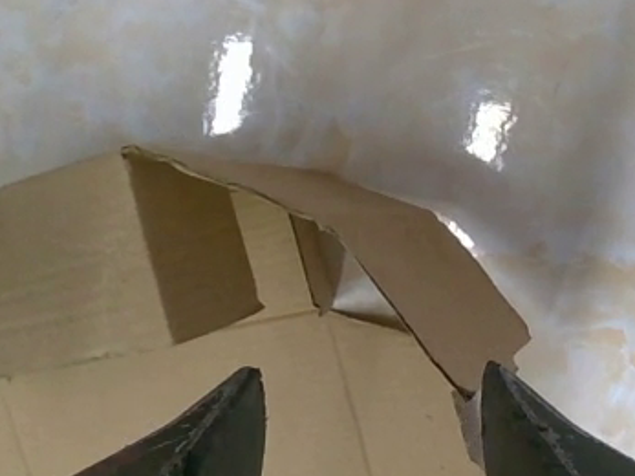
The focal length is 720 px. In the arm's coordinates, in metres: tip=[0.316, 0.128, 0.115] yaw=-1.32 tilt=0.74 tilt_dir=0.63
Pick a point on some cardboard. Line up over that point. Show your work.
Cardboard: at (365, 447)
Going straight down, the gripper lands at: (471, 291)
Offset right in the image ≈ -0.039 m
Offset up in the image ≈ -0.062 m
Image right, in the arm's axes = (cos(yaw), sin(yaw)) = (cos(-1.32), sin(-1.32)) = (0.248, -0.969)
Image up, in the arm's axes = (-sin(yaw), cos(yaw)) = (0.969, 0.248)
Move = offset right × image right + offset up × image up = -0.039 × (0.248, -0.969) + (-0.062) × (0.969, 0.248) = (-0.070, 0.022) m
New position = tip + move = (0.316, 0.128) + (-0.070, 0.022) = (0.246, 0.150) m
Distance to move = √((-0.070)² + 0.022²) = 0.073 m
Lined up to begin with (within 0.02 m)? 0.073 ≥ 0.02, so no
